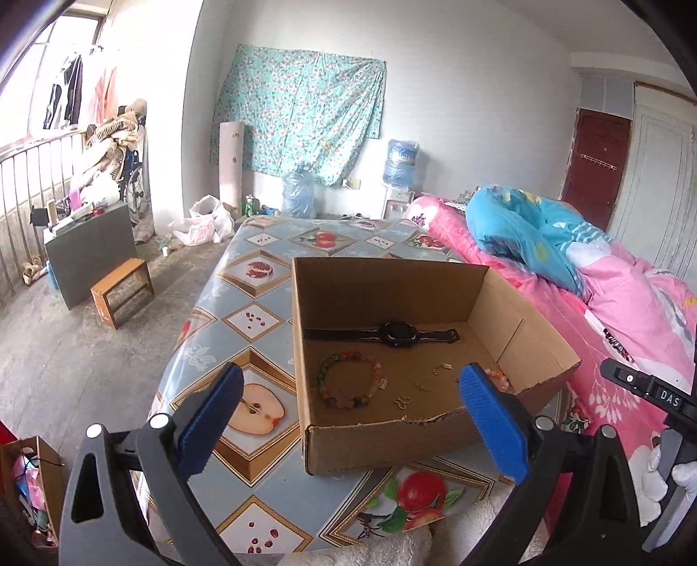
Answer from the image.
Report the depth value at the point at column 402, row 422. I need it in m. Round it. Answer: 0.15 m
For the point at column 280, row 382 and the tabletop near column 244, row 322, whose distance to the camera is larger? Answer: the tabletop near column 244, row 322
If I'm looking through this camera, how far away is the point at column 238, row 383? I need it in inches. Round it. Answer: 4 in
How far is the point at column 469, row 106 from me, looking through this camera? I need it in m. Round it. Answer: 1.81 m
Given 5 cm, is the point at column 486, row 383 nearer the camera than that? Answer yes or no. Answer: no
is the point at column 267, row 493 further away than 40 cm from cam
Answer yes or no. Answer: no
